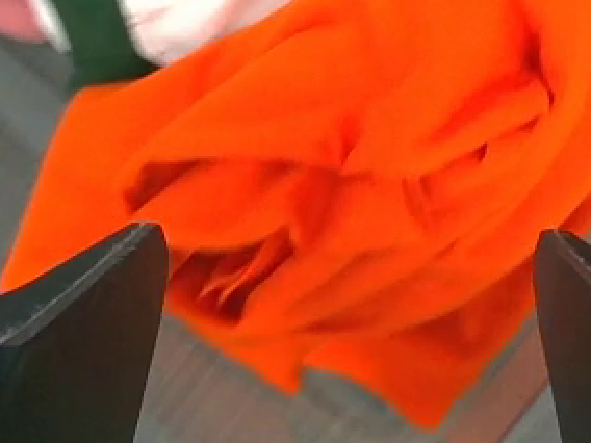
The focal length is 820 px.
* **the point at column 288, row 404 or the point at column 381, row 88 in front:** The point at column 381, row 88.
* **distance to the point at column 481, row 423 minus distance to the point at column 448, row 290:** 0.048m.
* **farthest of the point at column 125, row 279 and the point at column 404, row 13:** The point at column 404, row 13.
* **the point at column 373, row 42 camera depth:** 0.229m.
* **estimated 3D distance, the point at column 373, row 42 to the point at column 125, row 279:** 0.127m.
